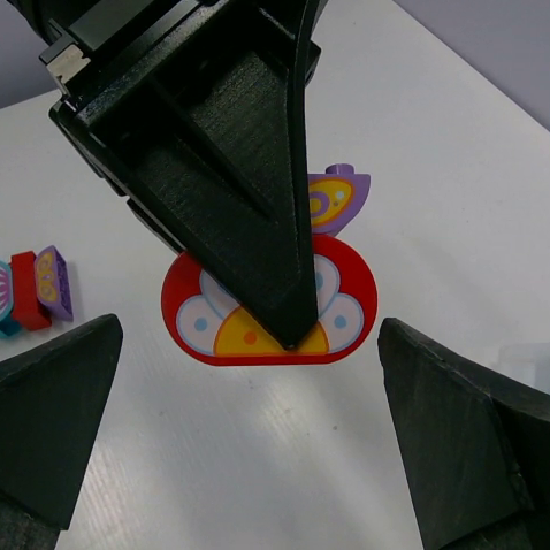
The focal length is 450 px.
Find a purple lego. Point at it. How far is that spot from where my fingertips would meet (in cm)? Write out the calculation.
Where the fingertips would meet: pixel (246, 328), depth ≈ 14.9 cm
Purple lego: pixel (337, 192), depth ≈ 13.8 cm
Forward = object depth - fingertip depth = 13.8 - 14.9 = -1.1 cm
Right of the fingertips ≈ 2.8 cm
Down from the fingertips ≈ -4.3 cm
Distance = √(forward² + right² + down²) = √((-1.1)² + 2.8² + (-4.3)²) = 5.2 cm
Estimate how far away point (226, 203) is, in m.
0.126
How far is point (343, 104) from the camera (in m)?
0.546
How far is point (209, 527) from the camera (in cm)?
33.2
